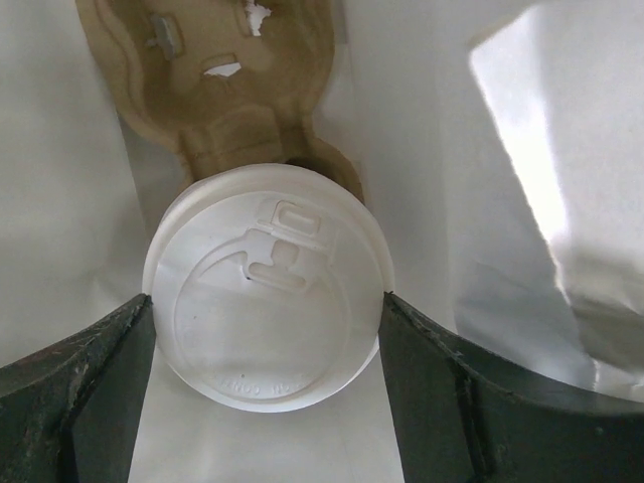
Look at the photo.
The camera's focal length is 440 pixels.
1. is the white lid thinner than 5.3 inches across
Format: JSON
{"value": true}
